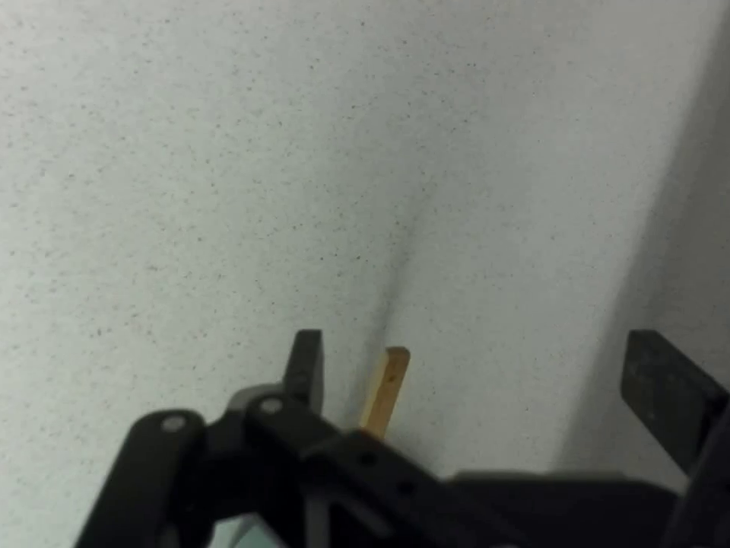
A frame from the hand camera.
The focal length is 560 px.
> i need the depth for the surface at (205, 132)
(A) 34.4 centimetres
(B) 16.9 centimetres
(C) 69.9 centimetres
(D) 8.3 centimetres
A
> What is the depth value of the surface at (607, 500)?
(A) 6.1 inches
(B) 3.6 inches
B
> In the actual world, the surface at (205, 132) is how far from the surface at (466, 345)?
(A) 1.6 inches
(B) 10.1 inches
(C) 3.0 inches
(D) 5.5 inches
B
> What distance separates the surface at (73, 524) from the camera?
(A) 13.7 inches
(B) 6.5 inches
A
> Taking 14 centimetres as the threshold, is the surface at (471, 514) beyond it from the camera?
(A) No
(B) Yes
A
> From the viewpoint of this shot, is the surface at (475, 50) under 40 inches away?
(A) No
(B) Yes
B
